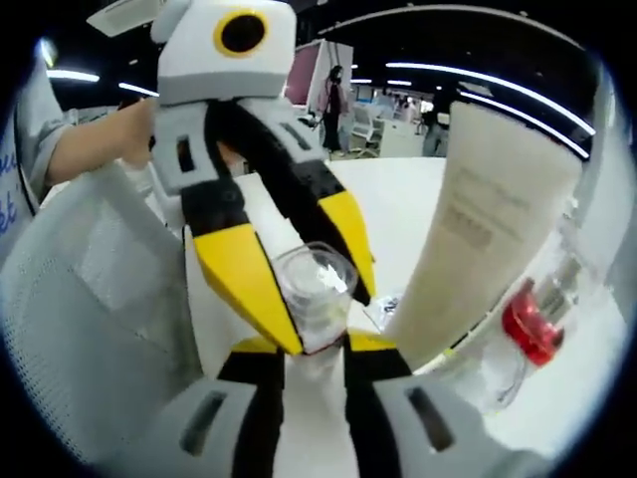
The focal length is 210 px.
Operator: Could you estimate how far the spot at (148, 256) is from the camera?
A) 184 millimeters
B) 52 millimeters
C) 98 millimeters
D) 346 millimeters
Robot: A
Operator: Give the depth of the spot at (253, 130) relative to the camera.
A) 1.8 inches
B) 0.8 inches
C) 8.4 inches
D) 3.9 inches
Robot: D
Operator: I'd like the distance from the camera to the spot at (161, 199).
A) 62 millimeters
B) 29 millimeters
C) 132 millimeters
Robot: A
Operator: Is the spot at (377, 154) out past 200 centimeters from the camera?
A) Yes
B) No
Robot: A
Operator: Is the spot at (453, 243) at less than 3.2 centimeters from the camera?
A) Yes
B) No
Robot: B
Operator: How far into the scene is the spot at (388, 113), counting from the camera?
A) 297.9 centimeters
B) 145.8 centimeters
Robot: A
